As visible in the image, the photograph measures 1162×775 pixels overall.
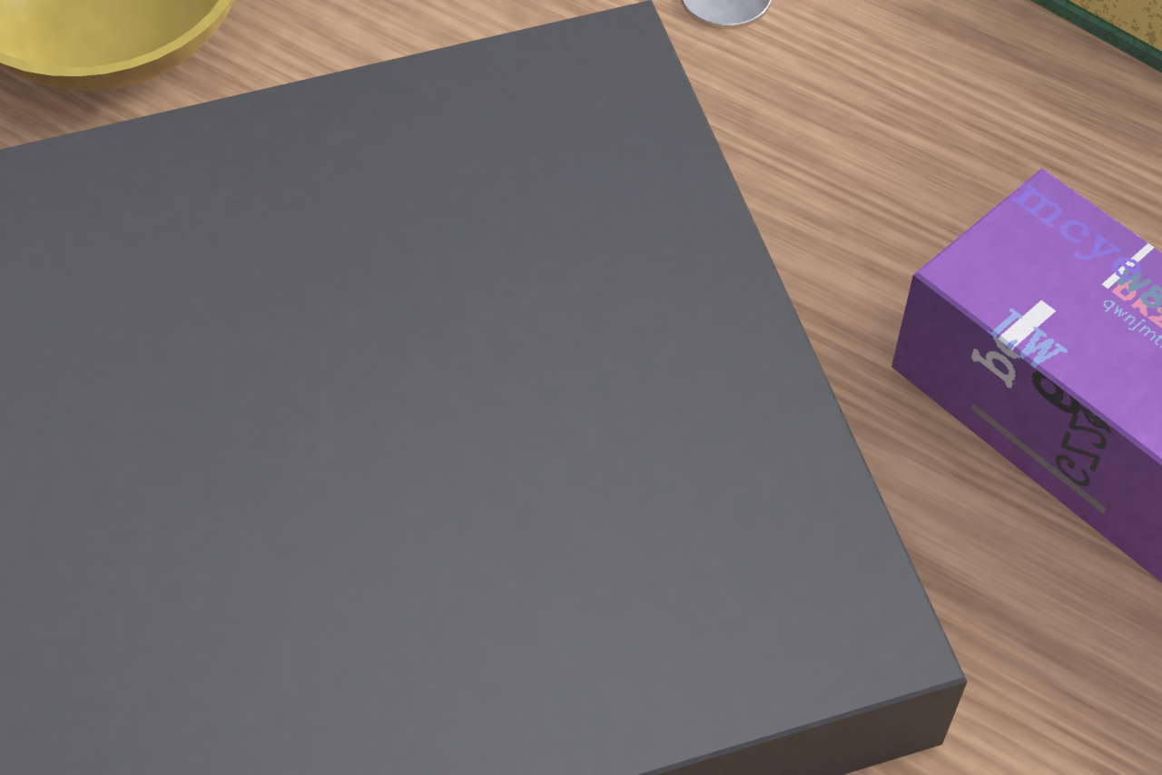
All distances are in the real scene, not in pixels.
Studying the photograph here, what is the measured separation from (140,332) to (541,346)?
0.090m

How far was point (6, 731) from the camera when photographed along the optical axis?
14.01 inches

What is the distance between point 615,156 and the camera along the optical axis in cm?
43.6

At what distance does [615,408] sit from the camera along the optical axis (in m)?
0.396

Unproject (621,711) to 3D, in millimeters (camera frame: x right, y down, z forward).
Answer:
(8, 63, 357)

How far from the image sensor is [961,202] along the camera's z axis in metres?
0.470

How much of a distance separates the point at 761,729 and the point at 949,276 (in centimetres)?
11.7

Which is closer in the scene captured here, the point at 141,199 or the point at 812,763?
the point at 812,763

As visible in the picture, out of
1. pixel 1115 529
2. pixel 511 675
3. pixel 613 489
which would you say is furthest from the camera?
pixel 1115 529

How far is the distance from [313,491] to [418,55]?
0.415 feet

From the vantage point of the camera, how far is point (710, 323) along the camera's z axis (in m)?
0.408

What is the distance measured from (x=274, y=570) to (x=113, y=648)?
0.035 metres

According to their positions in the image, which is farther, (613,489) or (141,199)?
(141,199)

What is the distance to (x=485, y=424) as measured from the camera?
0.394 metres

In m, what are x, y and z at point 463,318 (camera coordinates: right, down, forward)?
(-0.026, -0.015, 0.410)

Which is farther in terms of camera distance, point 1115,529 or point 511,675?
point 1115,529

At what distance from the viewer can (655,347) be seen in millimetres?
405

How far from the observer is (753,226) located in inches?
16.67

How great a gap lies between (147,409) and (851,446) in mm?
153

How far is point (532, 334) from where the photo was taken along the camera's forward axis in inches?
16.03

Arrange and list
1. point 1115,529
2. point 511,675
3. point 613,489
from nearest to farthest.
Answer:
point 511,675
point 613,489
point 1115,529

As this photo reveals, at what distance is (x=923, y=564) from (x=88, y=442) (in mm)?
187

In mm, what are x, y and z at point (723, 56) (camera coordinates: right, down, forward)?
(39, -91, 499)
